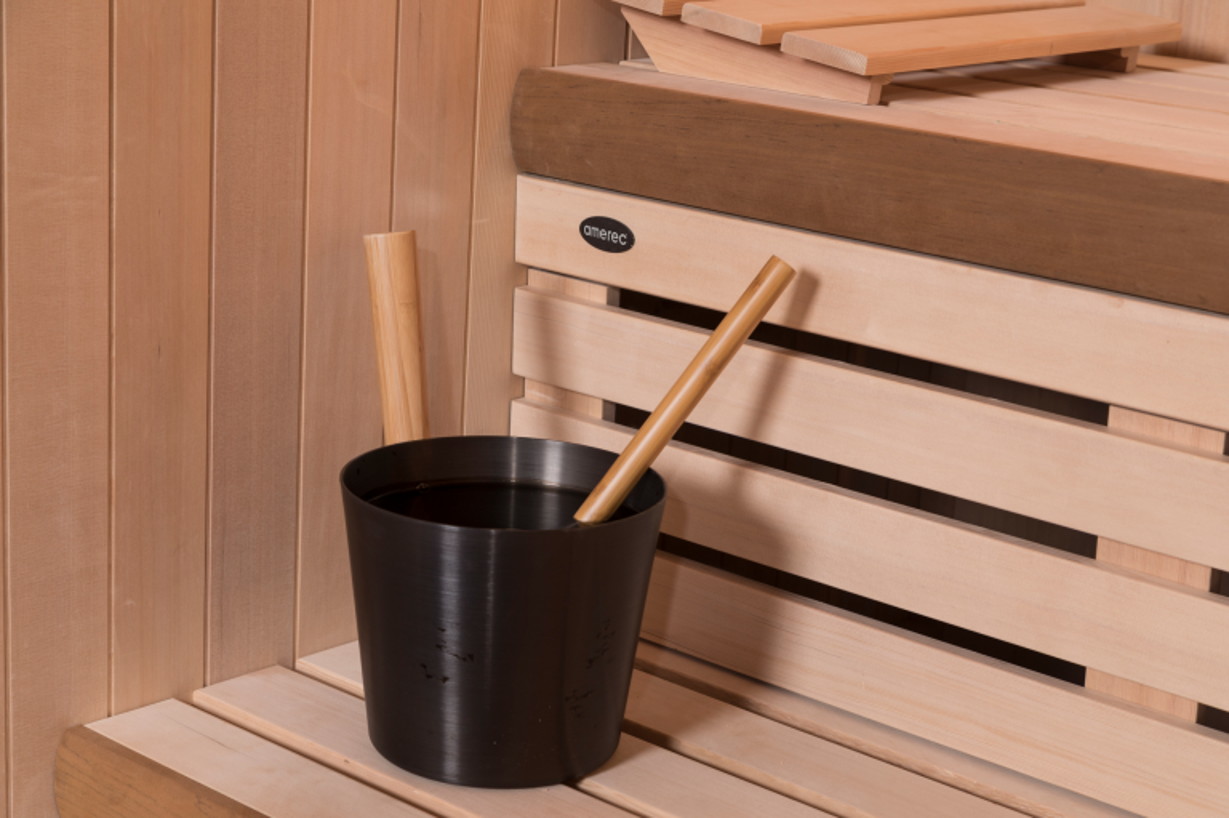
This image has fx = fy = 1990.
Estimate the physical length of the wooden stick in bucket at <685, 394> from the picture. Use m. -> 0.230 meters
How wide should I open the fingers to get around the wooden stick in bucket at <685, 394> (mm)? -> 19 millimeters
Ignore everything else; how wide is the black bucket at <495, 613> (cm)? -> 23.5 centimeters
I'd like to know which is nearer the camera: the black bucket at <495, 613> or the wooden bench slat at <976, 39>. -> The black bucket
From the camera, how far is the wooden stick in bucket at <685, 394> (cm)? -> 140.0 centimeters
